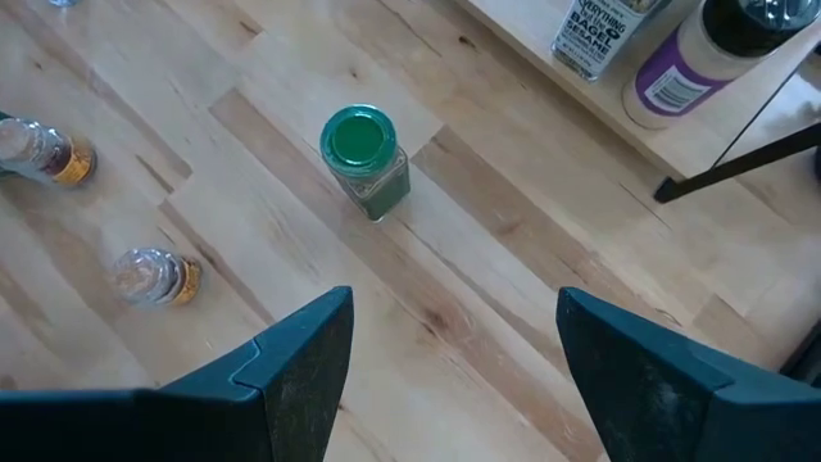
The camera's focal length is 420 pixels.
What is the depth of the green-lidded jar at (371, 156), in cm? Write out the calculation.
Physical size ~ 4.2 cm
Edges: (337, 180), (397, 140)
Size in pixels = sqrt((397 - 337)**2 + (180 - 140)**2) = 72 px
Depth = focal length * physical size / size in pixels = 420 * 4.2 / 72 = 24.5 cm
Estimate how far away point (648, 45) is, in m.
0.309
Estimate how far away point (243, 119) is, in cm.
35.6
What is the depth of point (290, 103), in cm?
35.9
